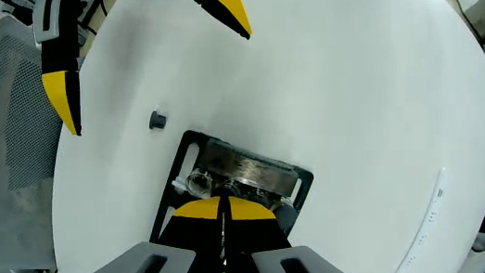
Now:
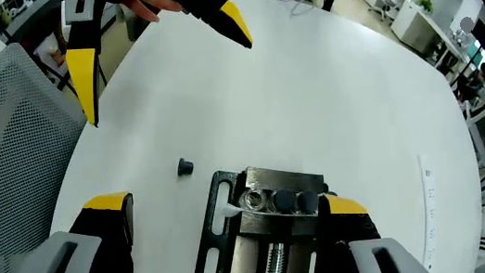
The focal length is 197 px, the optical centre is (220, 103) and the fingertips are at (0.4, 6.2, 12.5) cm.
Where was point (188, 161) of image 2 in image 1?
[162, 115]
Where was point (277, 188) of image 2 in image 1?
[235, 176]
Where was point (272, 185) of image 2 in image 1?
[229, 171]
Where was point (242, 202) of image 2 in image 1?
[187, 183]
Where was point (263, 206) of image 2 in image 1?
[209, 193]
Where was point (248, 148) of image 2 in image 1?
[240, 115]
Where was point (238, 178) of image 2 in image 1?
[205, 146]
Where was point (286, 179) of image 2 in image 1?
[249, 168]
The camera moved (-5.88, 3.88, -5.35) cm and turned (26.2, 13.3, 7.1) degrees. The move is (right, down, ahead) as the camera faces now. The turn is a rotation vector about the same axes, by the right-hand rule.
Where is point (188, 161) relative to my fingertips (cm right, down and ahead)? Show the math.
In image 1: (162, 115)
Lens distortion: small
With the camera's turn undone = (162, 115) rotated by (-26.2, -13.3, -7.1) degrees = (101, 237)
Shift in x = 101 - 188 = -87 px
Pixels from centre = 101 - 220 = -119 px
Depth = (focal length × move right - pixels from centre × move ahead) / shift = (197 × (-5.88) - (-119) × (-5.35)) / (-87) = (-1158.36 - 636.65) / (-87) = -1795.01 / (-87) = 20.6 cm
Right of the camera ≈ -3.4 cm
Down from the camera ≈ 6.3 cm
Offset = (right, down, depth) - fingertips = (-3.4, 6.3, 20.6) - (0.4, 6.2, 12.5) = (-3.8, 0.1, 8.1) cm
If I closed now, would that point be between the fingertips? no
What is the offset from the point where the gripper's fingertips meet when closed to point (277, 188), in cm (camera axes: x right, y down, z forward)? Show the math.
In image 1: (235, 176)
Lens distortion: large, but it has little effect on this depth
With the camera's turn undone = (235, 176) rotated by (-26.2, -13.3, -7.1) degrees = (205, 311)
Shift in y = 311 - 188 = 123 px
Pixels from centre = 311 - 103 = 208 px
Depth = (focal length × move down - pixels from centre × move ahead) / shift = (197 × 3.88 - 208 × (-5.35)) / 123 = (764.36 - (-1112.8)) / 123 = 1877.16 / 123 = 15.3 cm
Right of the camera ≈ 4.9 cm
Down from the camera ≈ 7.2 cm
Offset = (right, down, depth) - fingertips = (4.9, 7.2, 15.3) - (0.4, 6.2, 12.5) = (4.5, 1.0, 2.8) cm
If I closed now, would that point be between the fingertips? no
